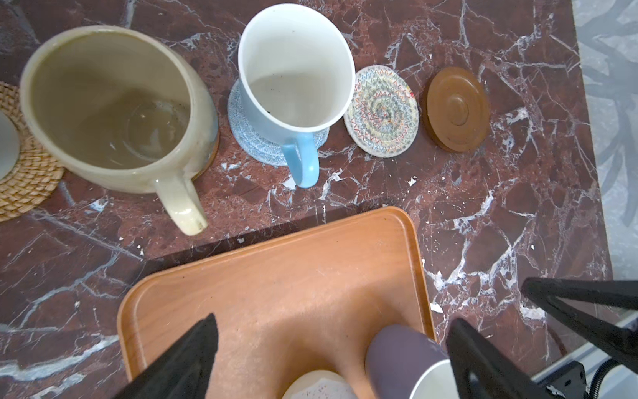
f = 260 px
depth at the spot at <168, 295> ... 25.2 centimeters
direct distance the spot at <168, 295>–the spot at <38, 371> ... 10.3 centimeters
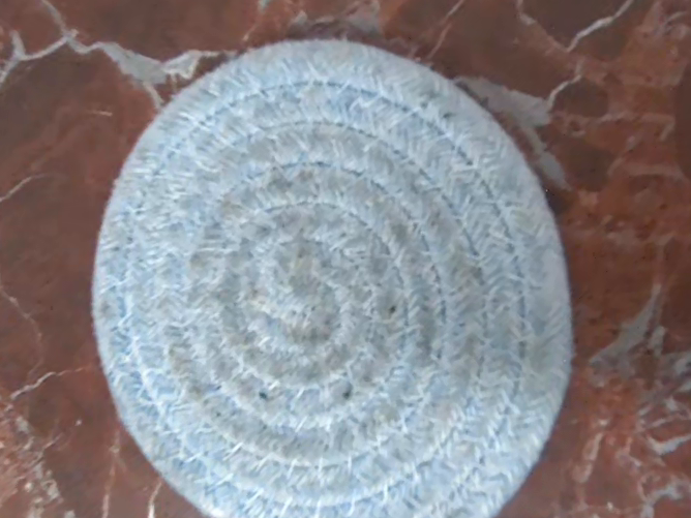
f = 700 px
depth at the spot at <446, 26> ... 14.7 centimeters
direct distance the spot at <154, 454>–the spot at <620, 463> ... 10.2 centimeters
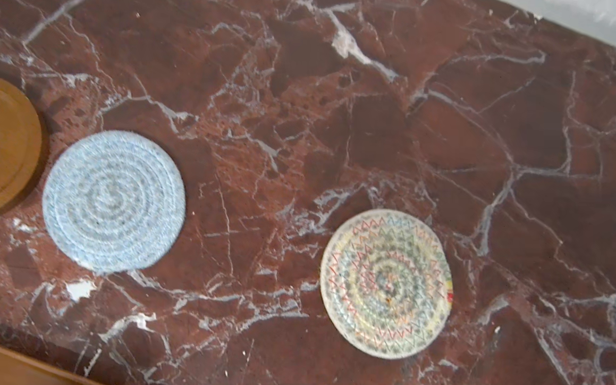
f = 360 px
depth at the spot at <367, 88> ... 33.5 centimeters
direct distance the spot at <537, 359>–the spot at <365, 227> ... 16.5 centimeters
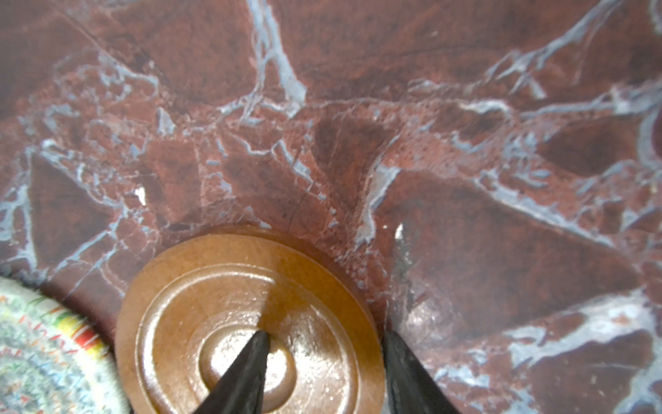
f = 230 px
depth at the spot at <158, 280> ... 8.7 centimeters
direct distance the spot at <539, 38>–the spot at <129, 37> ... 13.6 centimeters
